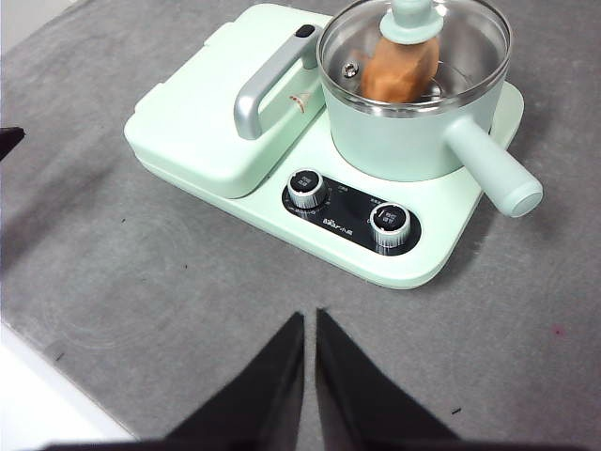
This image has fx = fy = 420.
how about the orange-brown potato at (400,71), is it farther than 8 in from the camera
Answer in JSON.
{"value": true}
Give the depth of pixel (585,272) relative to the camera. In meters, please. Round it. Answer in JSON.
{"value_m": 0.37}
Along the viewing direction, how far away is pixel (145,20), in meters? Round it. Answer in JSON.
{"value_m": 0.73}
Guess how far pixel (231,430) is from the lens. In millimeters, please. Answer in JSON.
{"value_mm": 69}
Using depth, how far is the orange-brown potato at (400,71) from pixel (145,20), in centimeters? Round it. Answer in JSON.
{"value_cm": 56}
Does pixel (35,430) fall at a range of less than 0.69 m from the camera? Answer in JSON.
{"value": true}
